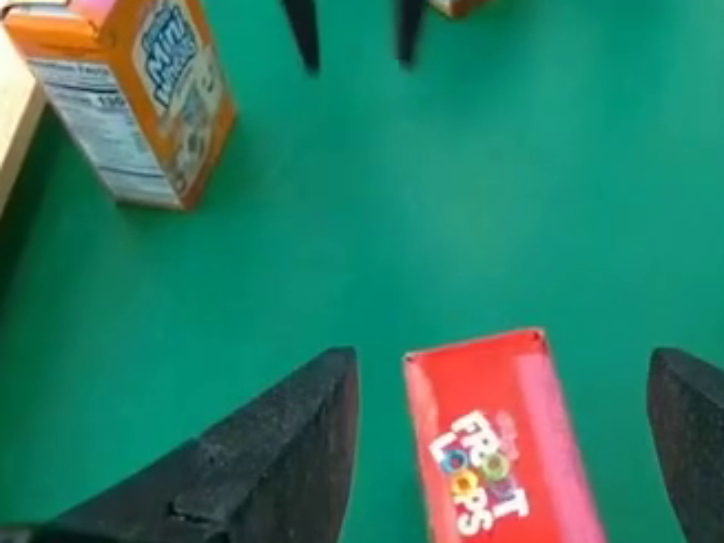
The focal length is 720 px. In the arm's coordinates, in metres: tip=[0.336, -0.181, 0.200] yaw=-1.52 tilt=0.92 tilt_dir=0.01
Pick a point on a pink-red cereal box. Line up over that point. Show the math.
Pink-red cereal box: pixel (499, 479)
Where the gripper would land: (465, 506)
Gap right in the image ≈ 0.008 m
Gap up in the image ≈ 0.007 m
Image right, in the arm's axes = (cos(yaw), sin(yaw)) = (cos(-1.52), sin(-1.52)) = (0.051, -0.999)
Image up, in the arm's axes = (-sin(yaw), cos(yaw)) = (0.999, 0.051)
Move = gap right * image right + gap up * image up = 0.008 * (0.051, -0.999) + 0.007 * (0.999, 0.051) = (0.007, -0.008) m
New position = tip + move = (0.336, -0.181) + (0.007, -0.008) = (0.343, -0.189) m
Length of the move = sqrt(0.007^2 + (-0.008)^2) = 0.011 m
Lined up already (within 0.02 m)? 0.011 < 0.02, so yes
